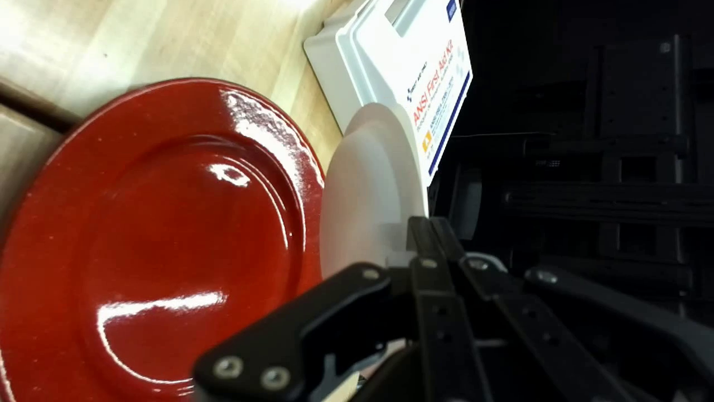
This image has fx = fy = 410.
Tell me the distance from the camera to the spot at column 279, row 142.
A. 13.0 cm B. 20.5 cm C. 32.4 cm D. 51.1 cm
C.
Tell me the distance from the camera to the spot at column 425, row 87.
A. 70.4 cm B. 44.8 cm
B.
Next, the distance between the spot at column 397, row 210 and the spot at column 243, row 379.
A. 20.9 cm B. 11.1 cm
B.
